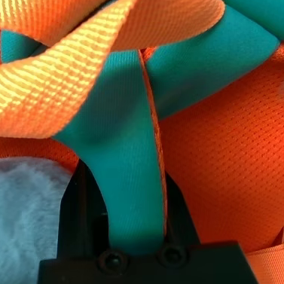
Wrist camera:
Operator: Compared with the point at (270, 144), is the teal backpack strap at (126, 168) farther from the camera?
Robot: Nope.
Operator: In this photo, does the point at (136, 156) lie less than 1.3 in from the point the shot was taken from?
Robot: Nope.
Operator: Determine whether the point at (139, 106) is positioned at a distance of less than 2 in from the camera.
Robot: Nope.
